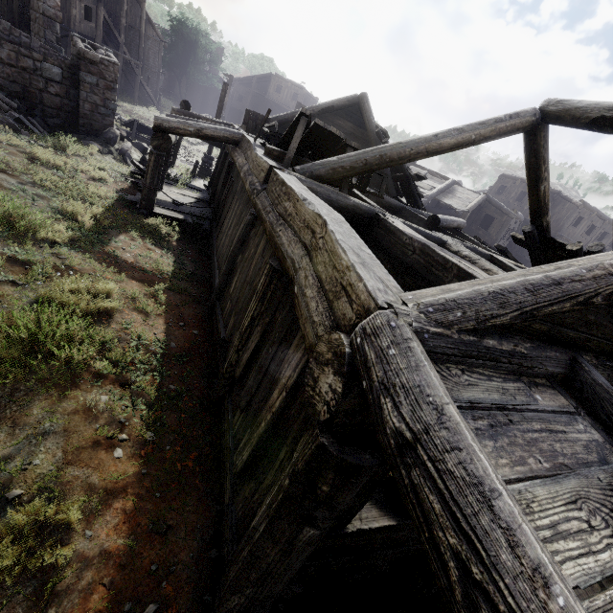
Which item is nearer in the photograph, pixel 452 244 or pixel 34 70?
pixel 452 244

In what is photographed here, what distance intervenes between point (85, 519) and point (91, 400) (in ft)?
4.48

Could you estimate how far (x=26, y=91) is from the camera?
11414 millimetres

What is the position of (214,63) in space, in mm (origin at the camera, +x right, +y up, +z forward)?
(-13994, 36762, 46406)

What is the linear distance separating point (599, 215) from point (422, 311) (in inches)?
1413

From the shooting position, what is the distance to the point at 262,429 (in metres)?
3.00

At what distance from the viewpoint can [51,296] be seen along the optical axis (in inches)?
194

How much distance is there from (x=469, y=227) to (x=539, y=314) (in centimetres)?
2307

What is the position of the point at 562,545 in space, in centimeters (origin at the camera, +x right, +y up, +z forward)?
(116, -109, 139)

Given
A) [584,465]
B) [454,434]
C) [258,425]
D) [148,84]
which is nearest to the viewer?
[454,434]

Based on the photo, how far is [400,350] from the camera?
1733mm

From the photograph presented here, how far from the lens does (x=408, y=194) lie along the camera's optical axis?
13.9m

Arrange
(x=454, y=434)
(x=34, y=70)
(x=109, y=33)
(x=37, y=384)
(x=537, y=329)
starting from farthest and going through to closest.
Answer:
1. (x=109, y=33)
2. (x=34, y=70)
3. (x=37, y=384)
4. (x=537, y=329)
5. (x=454, y=434)

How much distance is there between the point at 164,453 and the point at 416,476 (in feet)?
12.0

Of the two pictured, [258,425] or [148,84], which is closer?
[258,425]

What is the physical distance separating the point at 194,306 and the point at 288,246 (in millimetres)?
3956

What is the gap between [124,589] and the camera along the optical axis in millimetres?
2908

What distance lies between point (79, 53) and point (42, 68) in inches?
56.8

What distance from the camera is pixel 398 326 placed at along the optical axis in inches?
73.3

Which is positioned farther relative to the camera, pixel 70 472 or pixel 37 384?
pixel 37 384

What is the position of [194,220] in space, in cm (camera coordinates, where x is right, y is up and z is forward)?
(-370, 284, 1016)

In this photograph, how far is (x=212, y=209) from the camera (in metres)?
11.4

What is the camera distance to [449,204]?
20.4m
